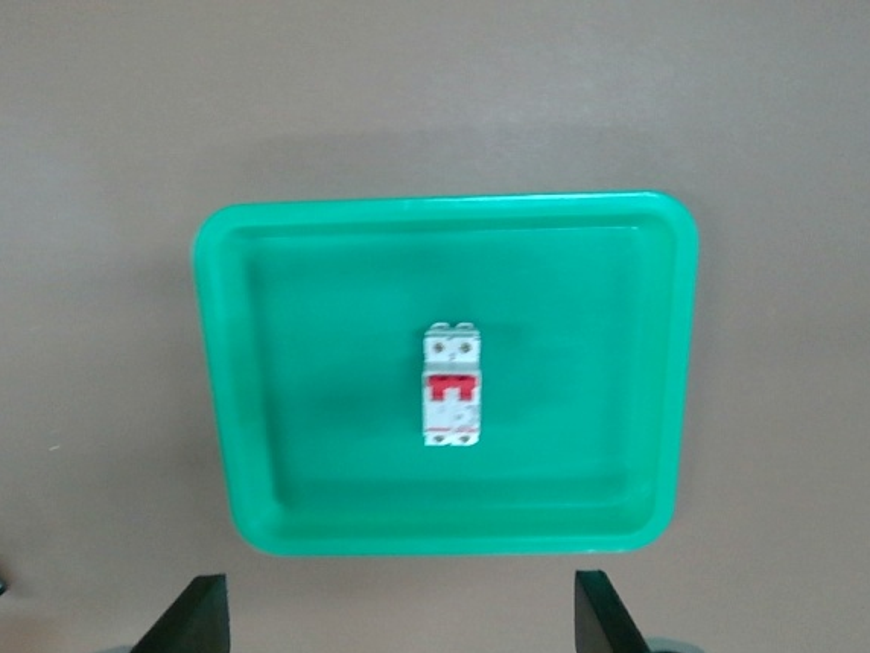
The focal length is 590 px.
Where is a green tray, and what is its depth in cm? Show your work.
Position in the image: (323, 296)
Opposite edges: (212, 382), (685, 369)
Size in the image = sqrt((685 - 212)^2 + (382 - 369)^2) = 473 px
Physical size: about 33.5 cm
Depth = focal length * physical size / size in the image = 590 * 33.5 / 473 = 41.8 cm
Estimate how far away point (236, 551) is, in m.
0.49
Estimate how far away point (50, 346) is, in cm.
44.1
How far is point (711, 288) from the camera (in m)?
0.41
